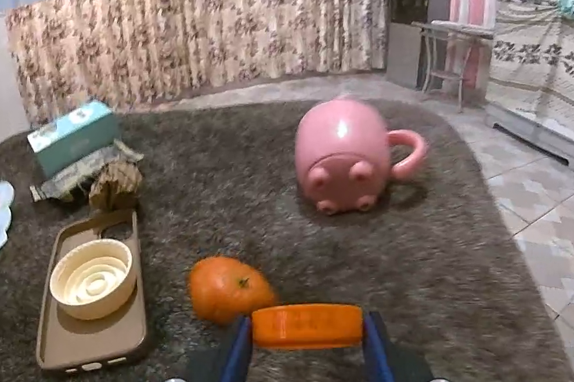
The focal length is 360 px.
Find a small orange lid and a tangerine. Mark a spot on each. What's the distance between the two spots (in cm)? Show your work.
Small orange lid: pixel (307, 326), depth ≈ 10.8 cm
Tangerine: pixel (226, 290), depth ≈ 18.0 cm
Gap in the image plane ≈ 4.1 cm
Depth gap = 18.0 - 10.8 = 7.2 cm
Total distance = √(gap in the image plane² + depth gap²) = √(4.1² + 7.2²) = 8.3 cm
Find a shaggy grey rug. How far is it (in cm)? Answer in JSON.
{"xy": [376, 258], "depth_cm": 22.6}
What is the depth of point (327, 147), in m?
0.249
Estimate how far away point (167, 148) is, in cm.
36.9
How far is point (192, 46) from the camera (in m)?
2.127
